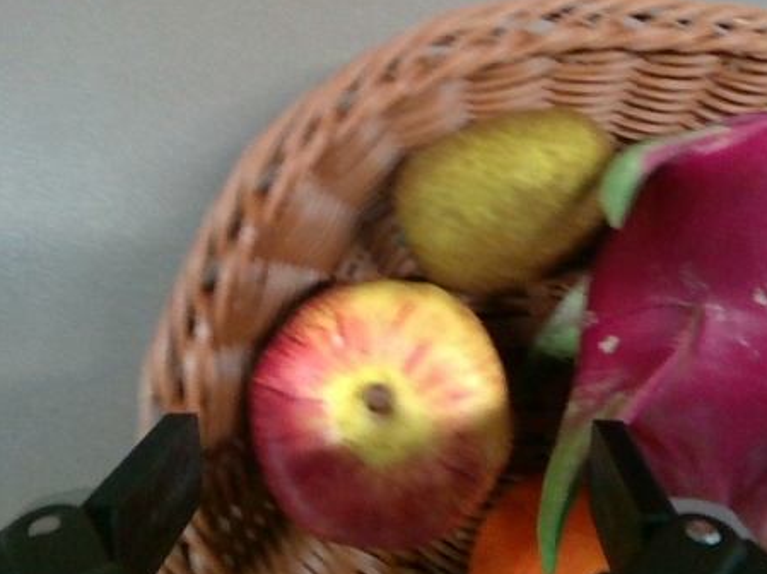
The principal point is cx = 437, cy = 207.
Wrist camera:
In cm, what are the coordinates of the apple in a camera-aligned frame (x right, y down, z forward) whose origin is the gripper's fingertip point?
-0.5, -1.1, 0.2
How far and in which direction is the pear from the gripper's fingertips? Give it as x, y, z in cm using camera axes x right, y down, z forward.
2.7, -6.4, 1.4
